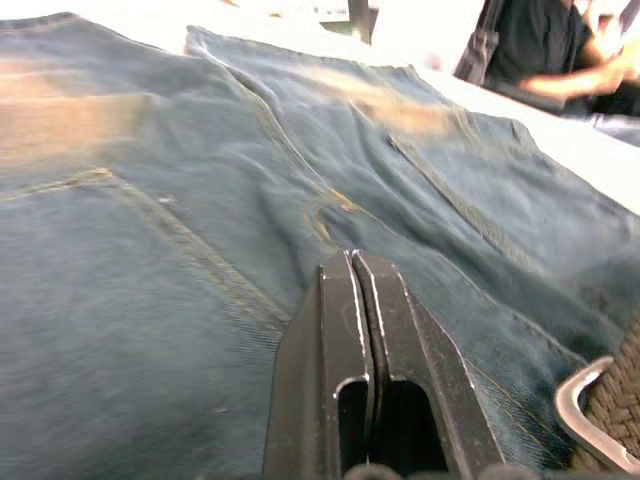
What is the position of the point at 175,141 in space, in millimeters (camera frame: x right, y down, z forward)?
(-77, -52, 209)

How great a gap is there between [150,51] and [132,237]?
0.20m

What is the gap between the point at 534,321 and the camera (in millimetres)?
174

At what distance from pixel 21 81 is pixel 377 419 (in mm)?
261

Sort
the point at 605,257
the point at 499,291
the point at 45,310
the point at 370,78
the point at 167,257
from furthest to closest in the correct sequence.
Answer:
the point at 370,78
the point at 605,257
the point at 499,291
the point at 167,257
the point at 45,310

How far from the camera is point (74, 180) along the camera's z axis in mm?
170

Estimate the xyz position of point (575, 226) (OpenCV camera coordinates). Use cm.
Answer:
(17.4, -0.9, 26.7)

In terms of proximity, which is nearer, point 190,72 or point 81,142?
point 81,142

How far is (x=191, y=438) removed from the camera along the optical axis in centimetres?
10.5

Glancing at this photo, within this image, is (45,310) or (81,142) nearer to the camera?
(45,310)

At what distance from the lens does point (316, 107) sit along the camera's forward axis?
292 millimetres

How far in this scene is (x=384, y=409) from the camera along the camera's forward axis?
61 millimetres

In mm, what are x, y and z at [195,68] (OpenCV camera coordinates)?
(-87, -119, 272)

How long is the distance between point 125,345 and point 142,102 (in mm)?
163

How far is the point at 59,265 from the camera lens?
134mm

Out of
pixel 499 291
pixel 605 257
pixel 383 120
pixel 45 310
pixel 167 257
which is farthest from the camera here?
pixel 383 120

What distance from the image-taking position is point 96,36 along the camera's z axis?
0.29 meters

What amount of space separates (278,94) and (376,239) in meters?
0.17

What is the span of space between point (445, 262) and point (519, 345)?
0.160ft

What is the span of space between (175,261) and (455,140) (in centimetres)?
26.7

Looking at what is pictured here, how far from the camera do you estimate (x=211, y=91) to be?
25.5cm

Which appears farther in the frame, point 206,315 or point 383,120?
point 383,120

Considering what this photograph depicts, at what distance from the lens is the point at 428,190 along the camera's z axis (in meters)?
0.25
